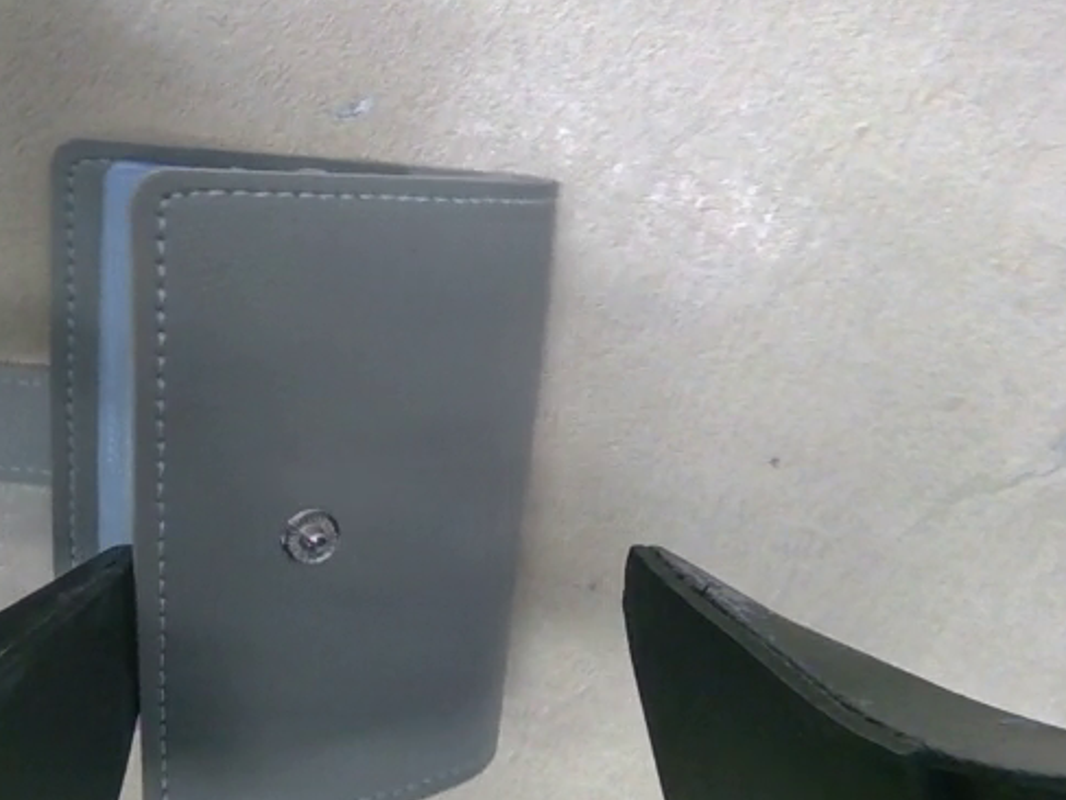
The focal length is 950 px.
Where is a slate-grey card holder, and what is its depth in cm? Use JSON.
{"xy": [306, 298], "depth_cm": 13.4}
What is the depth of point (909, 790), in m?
0.067
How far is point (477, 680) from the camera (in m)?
0.173
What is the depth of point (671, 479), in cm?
18.1
